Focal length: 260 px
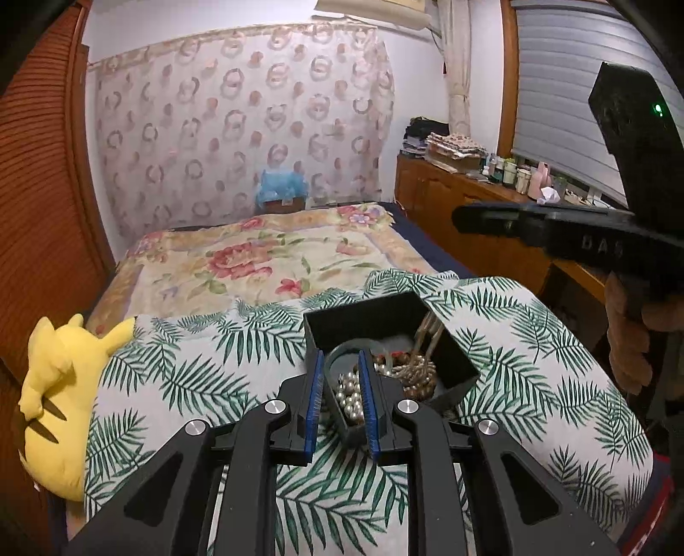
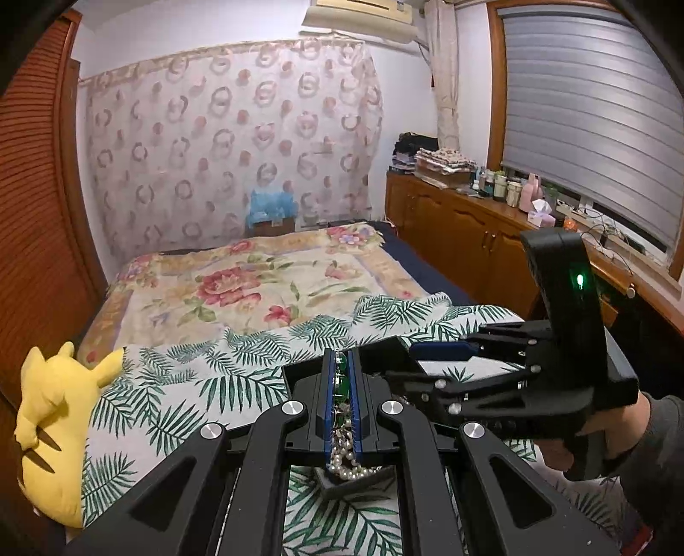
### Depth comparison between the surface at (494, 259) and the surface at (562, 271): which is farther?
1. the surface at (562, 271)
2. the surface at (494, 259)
2

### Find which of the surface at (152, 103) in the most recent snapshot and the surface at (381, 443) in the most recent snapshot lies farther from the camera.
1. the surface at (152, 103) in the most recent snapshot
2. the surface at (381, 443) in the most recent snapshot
1

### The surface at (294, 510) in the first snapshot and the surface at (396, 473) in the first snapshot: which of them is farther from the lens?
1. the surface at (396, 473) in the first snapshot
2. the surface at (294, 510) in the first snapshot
1

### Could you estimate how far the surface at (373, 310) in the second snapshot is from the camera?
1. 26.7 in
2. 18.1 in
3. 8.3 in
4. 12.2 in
1

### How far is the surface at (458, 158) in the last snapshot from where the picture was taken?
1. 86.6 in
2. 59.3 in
2

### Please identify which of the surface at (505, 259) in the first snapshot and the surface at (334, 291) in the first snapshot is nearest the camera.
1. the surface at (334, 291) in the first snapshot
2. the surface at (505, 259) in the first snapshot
1

